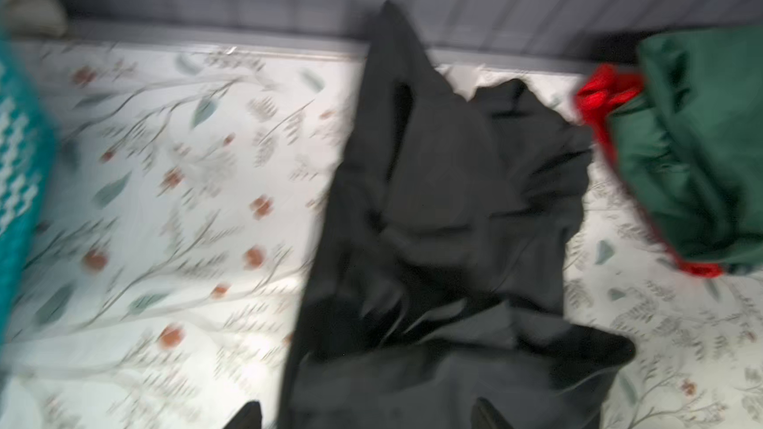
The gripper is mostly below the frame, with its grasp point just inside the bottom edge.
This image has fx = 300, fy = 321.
How close are the fingertips to the cloth at (698, 134), distance-wise in centimeters? Format: JSON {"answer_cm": 37.3}
